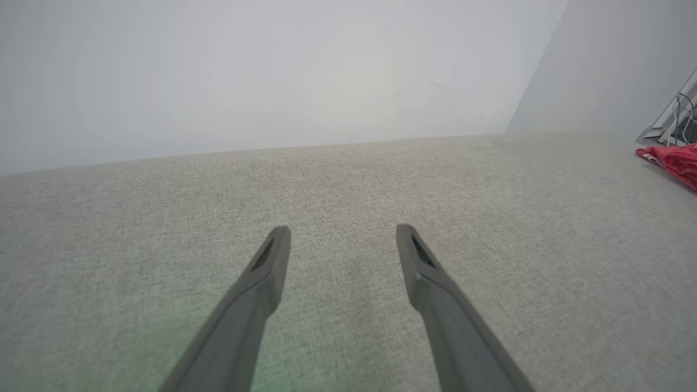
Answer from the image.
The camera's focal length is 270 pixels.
Q: Does pixel <513, 273> fall at a range of less than 9 cm from the camera? Return a boolean.
A: False
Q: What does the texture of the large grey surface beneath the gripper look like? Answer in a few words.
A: Finely speckled, like short carpet
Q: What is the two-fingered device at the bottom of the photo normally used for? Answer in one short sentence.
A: It is used for grasping and holding objects.
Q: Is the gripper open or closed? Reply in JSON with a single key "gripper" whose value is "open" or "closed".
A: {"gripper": "open"}
Q: I need to know: is pixel <279, 342> nearer the camera than the pale wall at <272, 71> is? Return a boolean.
A: True
